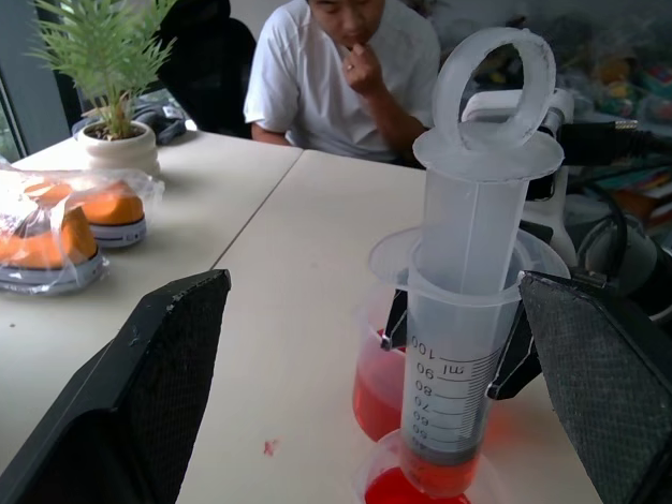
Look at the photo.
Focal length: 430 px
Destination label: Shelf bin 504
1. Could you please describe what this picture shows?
A large plastic syringe is held upright over a clear container of red liquid on a white table, with a seated person, a potted plant and some bagged orange items in the background.
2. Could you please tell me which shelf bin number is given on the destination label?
The destination label gives shelf bin 504.
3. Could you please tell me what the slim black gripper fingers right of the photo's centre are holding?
A clear plastic syringe
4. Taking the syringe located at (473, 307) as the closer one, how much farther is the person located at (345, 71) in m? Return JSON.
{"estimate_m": 0.742}
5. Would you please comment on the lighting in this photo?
The scene is lit fairly softly, with some darker areas in the background.
